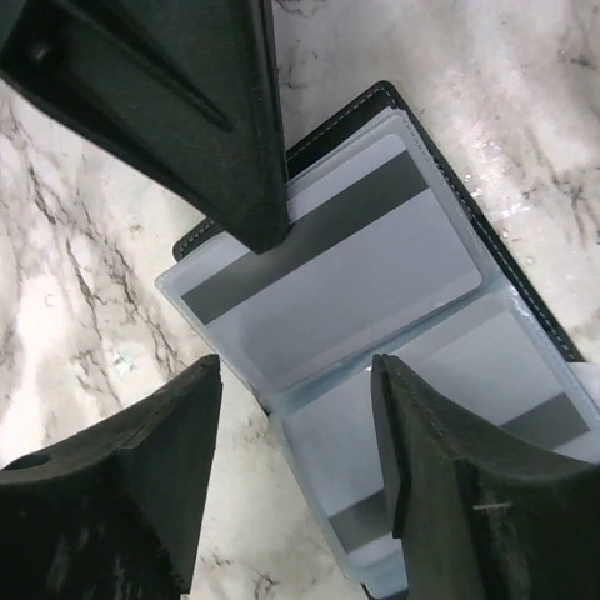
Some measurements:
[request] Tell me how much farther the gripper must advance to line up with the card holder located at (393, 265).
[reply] Roughly 2.2 centimeters.
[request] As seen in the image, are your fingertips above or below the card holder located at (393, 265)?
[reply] Below.
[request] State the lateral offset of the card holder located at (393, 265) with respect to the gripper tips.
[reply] 2.8 centimeters right.
